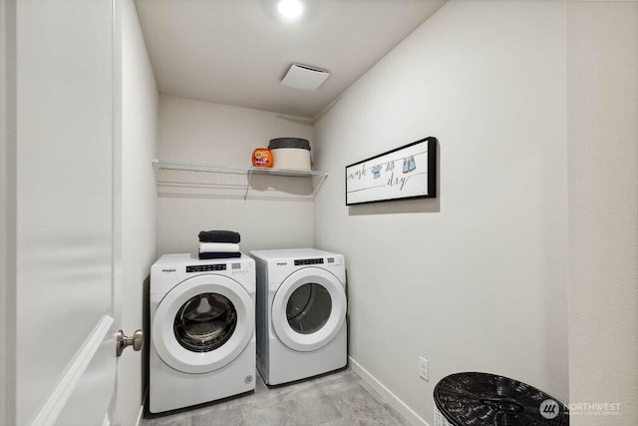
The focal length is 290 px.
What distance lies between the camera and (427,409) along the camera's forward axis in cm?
167

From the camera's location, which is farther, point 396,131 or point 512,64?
point 396,131

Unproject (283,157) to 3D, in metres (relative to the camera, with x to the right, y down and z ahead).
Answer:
(-0.33, -0.52, 2.74)

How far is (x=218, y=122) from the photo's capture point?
2848mm

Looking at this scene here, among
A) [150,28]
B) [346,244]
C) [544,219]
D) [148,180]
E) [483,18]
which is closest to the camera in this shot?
[544,219]

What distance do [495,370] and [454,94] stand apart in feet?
4.40

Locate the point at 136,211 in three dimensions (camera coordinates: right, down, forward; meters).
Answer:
(-0.99, -0.01, 1.58)

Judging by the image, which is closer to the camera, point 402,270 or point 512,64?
point 512,64

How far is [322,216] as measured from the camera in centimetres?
299

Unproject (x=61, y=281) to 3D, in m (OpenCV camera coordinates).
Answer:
(-0.37, 0.10, 0.42)

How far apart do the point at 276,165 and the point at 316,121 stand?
791mm

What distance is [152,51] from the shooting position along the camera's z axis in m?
1.97

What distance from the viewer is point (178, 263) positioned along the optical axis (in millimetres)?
1921

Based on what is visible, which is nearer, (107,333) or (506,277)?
(107,333)

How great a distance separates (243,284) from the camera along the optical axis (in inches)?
81.5

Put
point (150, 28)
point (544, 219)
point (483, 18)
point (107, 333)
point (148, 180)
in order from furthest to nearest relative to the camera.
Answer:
point (148, 180), point (150, 28), point (483, 18), point (544, 219), point (107, 333)

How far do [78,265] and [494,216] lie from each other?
1460mm

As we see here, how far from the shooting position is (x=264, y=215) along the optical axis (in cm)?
301

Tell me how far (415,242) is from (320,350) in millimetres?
1171

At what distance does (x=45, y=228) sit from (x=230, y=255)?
1.88 m

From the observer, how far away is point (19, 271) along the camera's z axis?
31 cm

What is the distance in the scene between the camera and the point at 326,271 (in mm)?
2311

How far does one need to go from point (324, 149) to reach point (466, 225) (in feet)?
5.90
